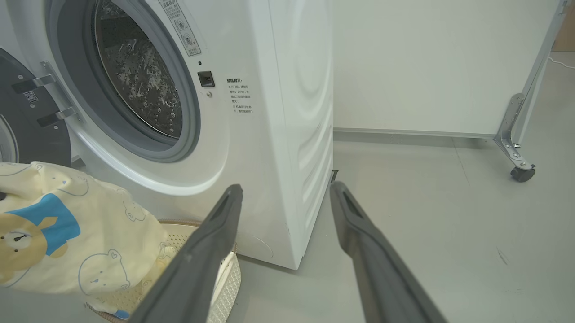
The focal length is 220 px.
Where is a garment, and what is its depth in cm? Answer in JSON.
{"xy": [82, 239], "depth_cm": 27.7}
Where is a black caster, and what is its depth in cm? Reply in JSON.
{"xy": [522, 175], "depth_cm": 71.1}
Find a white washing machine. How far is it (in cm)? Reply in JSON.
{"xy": [186, 82], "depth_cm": 33.8}
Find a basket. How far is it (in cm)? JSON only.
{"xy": [180, 228], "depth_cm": 56.4}
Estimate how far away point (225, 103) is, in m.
0.318
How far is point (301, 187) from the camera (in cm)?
49.2
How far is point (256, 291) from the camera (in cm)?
53.4
